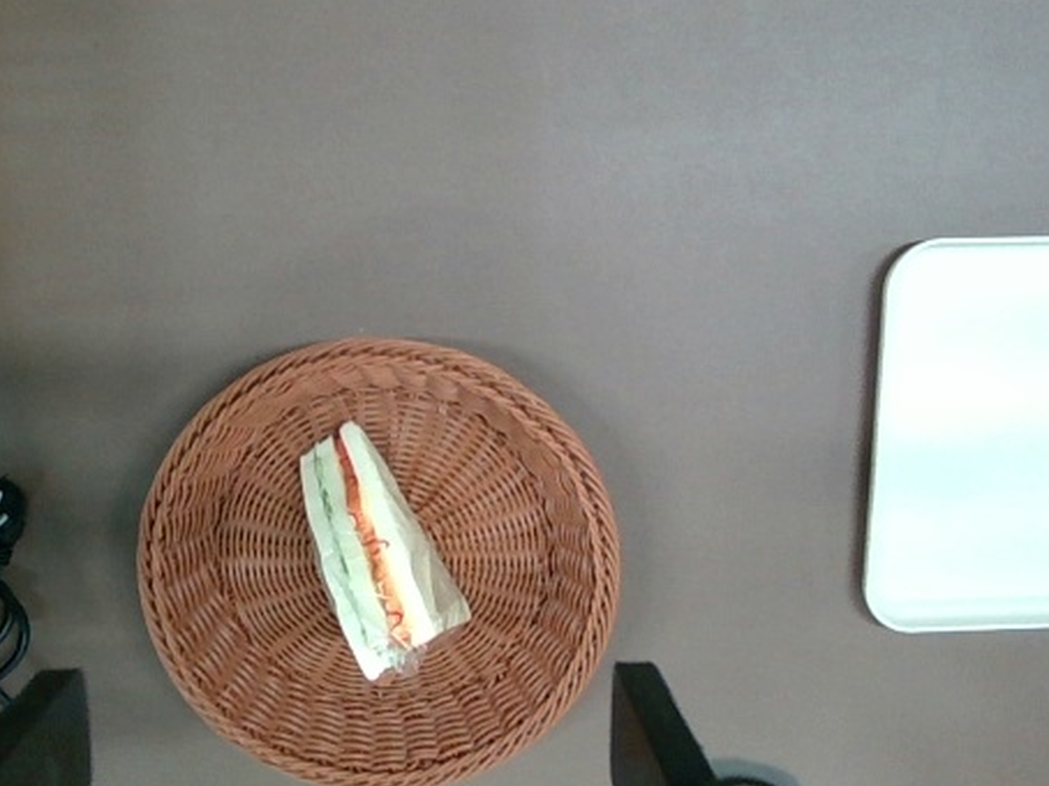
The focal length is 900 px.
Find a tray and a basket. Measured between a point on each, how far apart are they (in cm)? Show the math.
Tray: pixel (1038, 435), depth: about 59.0 cm
Basket: pixel (507, 678), depth: about 59.4 cm
Difference across the image: about 38.8 cm
Depth difference = 59.4 - 59.0 = 0.4 cm
Total distance = sqrt(difference across the image^2 + depth difference^2) = sqrt(38.8^2 + 0.4^2) = 38.8 cm
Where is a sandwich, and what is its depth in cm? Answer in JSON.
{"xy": [377, 553], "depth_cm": 50.1}
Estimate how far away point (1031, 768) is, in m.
0.64
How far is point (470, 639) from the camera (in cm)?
60.1
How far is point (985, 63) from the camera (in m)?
0.55
